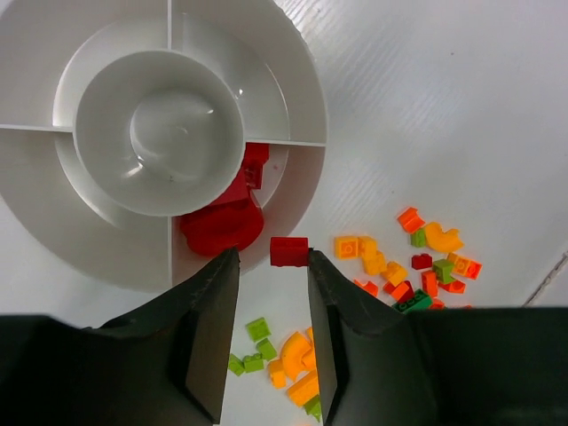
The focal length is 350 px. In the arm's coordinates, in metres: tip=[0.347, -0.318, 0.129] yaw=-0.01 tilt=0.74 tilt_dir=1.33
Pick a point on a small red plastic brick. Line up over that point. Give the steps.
Small red plastic brick: at (288, 252)
Spot straight below the gripper: (271, 256)
Gap right in the picture ≈ 0.006 m
Gap up in the picture ≈ 0.003 m
Picture right, in the arm's axes = (cos(yaw), sin(yaw)) = (cos(-0.01), sin(-0.01)) = (1.000, -0.010)
Picture up, in the arm's axes = (-sin(yaw), cos(yaw)) = (0.010, 1.000)
Move = gap right · picture right + gap up · picture up = 0.006 · (1.000, -0.010) + 0.003 · (0.010, 1.000) = (0.006, 0.003) m
Target = tip + move = (0.347, -0.318) + (0.006, 0.003) = (0.353, -0.315) m
Length of the move = √(0.006² + 0.003²) = 0.007 m
Lined up already (within 0.02 m)? 0.007 < 0.02, so yes
